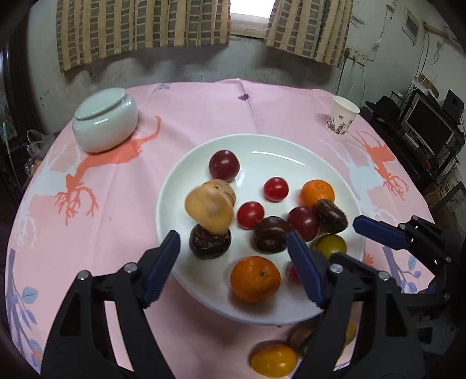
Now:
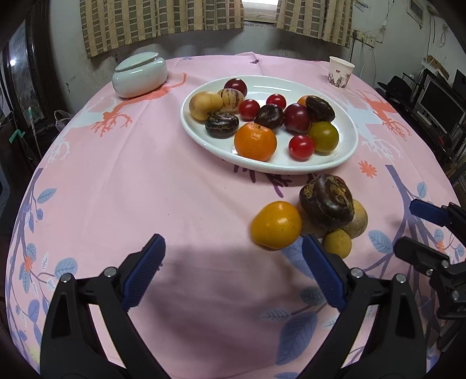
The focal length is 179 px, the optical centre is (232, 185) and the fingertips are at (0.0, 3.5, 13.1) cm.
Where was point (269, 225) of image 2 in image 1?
[269, 366]
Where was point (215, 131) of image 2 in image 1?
[202, 254]
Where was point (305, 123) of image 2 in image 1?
[313, 233]
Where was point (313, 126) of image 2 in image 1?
[321, 240]
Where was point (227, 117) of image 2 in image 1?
[218, 235]
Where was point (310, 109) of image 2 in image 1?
[319, 218]
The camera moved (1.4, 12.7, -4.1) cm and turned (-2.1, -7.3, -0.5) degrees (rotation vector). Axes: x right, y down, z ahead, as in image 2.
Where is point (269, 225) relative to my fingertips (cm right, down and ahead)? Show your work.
In image 1: (269, 366)
Lens distortion: too large to triangulate
Depth by eye ≈ 12.8 cm
Right of the camera = (x - centre x) · depth / focal length = (269 - 232) · 12.8 / 179 = 2.6 cm
Down from the camera = (y - centre y) · depth / focal length = (225 - 185) · 12.8 / 179 = 2.9 cm
Offset = (right, down, depth) - fingertips = (2.6, 2.9, 12.8) - (0.0, 3.5, 13.1) = (2.6, -0.6, -0.3) cm
Would the fingertips close on that exact spot? maybe
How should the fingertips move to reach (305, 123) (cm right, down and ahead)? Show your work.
In image 1: (313, 233)
Lens distortion: too large to triangulate
Depth by eye ≈ 20.7 cm
Right of the camera ≈ 9.3 cm
Down from the camera ≈ -7.9 cm
Offset = (right, down, depth) - fingertips = (9.3, -7.9, 20.7) - (0.0, 3.5, 13.1) = (9.3, -11.4, 7.6) cm
Would the fingertips close on that exact spot? no
